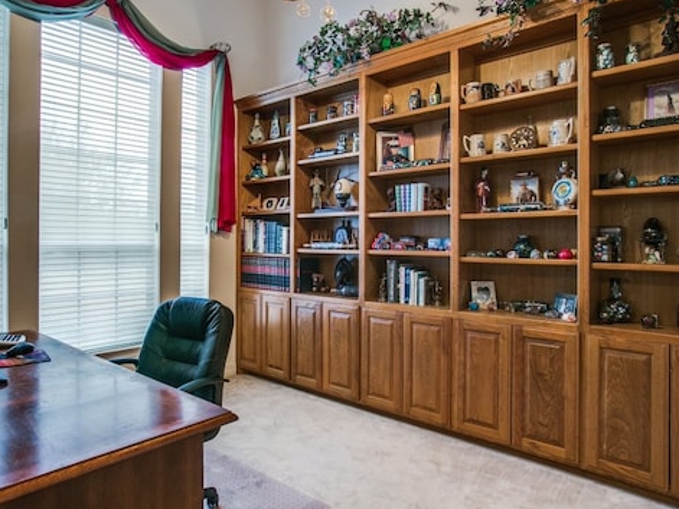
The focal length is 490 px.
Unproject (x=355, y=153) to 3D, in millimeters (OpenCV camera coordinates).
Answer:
(109, -750, 3620)

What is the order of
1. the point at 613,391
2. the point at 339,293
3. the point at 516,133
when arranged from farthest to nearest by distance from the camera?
the point at 339,293, the point at 516,133, the point at 613,391

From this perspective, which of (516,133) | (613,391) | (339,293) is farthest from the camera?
(339,293)

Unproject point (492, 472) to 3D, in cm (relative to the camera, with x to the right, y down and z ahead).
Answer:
(81, 118, 273)

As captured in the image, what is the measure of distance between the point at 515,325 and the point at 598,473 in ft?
2.74

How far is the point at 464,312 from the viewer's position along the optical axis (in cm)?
308

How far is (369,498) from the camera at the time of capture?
2.39 metres

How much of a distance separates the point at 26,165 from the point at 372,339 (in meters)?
2.61

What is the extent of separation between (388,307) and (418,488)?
3.97 ft

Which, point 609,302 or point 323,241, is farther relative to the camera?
point 323,241

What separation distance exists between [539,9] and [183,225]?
2936 millimetres

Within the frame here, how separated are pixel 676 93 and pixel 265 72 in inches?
129

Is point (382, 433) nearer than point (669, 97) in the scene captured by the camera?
No

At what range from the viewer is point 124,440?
122 cm

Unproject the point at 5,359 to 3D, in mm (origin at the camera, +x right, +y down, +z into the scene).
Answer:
(-1393, 439, 1898)

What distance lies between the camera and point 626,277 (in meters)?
2.89

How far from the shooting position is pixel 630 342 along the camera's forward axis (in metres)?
2.57

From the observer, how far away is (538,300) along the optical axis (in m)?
3.17

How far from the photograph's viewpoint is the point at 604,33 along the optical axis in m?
2.89

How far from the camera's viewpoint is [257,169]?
14.3 feet

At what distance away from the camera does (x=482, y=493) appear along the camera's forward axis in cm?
249

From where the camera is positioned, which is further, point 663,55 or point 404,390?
point 404,390

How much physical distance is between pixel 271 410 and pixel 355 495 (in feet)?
4.11
